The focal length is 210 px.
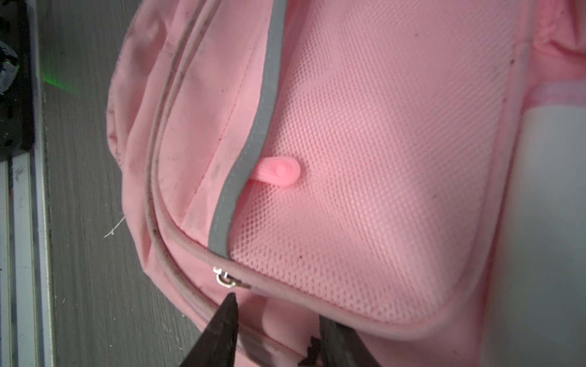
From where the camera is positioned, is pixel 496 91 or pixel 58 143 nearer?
pixel 496 91

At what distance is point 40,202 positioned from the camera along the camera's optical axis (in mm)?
224

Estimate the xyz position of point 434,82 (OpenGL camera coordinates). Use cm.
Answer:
(5.9, 3.7, -7.9)

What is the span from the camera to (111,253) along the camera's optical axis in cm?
20.5

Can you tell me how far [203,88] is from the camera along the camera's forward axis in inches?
3.95

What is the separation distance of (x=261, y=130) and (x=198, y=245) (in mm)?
53

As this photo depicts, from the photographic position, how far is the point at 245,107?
0.091 meters

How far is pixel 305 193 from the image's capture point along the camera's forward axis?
0.262 ft

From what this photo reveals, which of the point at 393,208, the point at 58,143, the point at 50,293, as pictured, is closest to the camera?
the point at 393,208

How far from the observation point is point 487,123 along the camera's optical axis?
7.5cm

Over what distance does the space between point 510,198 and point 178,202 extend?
0.132m

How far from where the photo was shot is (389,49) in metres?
0.083

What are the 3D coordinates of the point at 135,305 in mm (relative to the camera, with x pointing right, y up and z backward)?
(-138, -107, -194)

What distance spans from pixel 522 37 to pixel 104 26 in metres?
0.369

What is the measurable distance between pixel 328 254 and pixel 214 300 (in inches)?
2.36

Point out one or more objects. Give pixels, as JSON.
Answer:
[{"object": "metal zip ring", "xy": [225, 281]}]

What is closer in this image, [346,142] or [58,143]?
[346,142]

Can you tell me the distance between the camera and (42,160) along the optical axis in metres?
0.231
